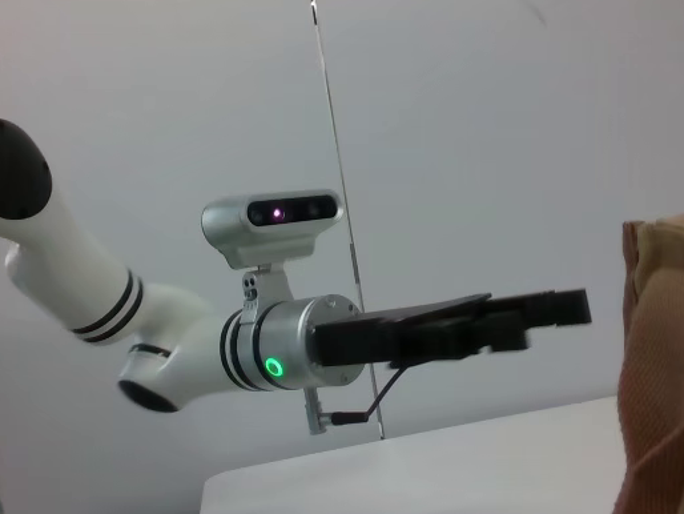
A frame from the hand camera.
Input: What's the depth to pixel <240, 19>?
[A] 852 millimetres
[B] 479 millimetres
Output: [A]
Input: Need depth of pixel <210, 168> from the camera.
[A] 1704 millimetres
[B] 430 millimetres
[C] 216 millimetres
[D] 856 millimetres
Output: [D]
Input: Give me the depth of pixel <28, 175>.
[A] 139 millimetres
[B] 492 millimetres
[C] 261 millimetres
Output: [B]
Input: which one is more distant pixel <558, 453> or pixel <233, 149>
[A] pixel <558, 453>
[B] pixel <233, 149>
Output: [B]
